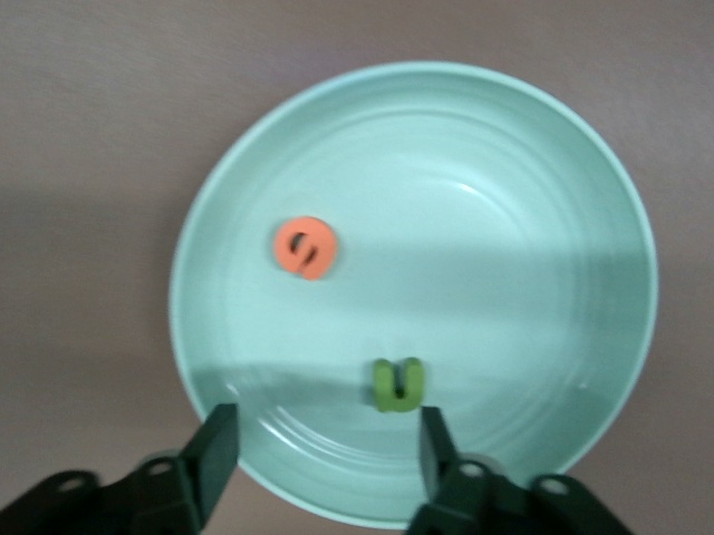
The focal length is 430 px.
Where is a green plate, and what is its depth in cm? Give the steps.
Location: (558, 223)
Endpoints: (178, 370), (643, 206)
Apparent span = √((643 - 178)² + (370 - 206)²) = 493 px
Actual span ≈ 19.5 cm
Depth = focal length · actual span / apparent span = 430 · 19.5 / 493 = 17.0 cm
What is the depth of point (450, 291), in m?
0.194
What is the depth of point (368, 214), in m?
0.183
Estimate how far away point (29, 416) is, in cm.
20.0
